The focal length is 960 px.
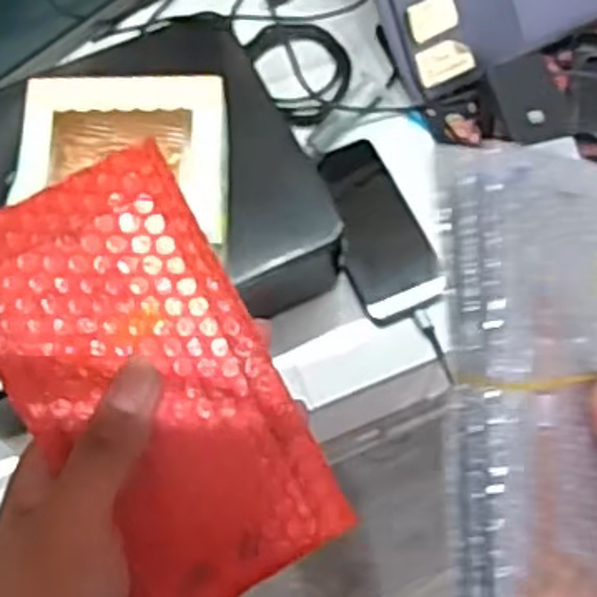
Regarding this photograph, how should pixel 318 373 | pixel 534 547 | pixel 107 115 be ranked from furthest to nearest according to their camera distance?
pixel 318 373 > pixel 107 115 > pixel 534 547

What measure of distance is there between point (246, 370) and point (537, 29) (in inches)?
22.64

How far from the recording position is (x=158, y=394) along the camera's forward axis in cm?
35.8

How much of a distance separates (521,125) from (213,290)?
1.551 feet

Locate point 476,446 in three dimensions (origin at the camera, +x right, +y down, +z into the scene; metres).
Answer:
(0.062, 0.051, 0.332)

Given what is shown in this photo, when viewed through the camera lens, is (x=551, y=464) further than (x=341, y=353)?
No

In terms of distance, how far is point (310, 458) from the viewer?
0.375 meters

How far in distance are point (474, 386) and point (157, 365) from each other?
4.67 inches

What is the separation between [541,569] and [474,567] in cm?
2.5

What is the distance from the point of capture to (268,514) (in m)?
0.365

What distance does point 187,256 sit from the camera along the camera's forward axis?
0.367 metres

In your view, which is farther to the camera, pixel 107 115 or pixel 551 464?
pixel 107 115

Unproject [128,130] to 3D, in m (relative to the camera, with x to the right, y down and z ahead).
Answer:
(-0.125, -0.123, 0.702)

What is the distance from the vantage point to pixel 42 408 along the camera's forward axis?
0.356 meters

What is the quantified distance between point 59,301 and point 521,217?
171 millimetres

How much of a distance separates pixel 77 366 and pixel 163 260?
0.166 feet

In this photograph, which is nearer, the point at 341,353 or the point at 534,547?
the point at 534,547

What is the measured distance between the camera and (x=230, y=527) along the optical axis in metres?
0.364

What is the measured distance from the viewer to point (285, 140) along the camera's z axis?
0.720 metres

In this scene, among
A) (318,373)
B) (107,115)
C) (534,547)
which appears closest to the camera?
(534,547)

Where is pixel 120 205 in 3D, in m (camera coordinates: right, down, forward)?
(-0.067, -0.035, 0.360)

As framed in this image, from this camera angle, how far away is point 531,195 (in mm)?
340

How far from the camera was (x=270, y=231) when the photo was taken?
725mm
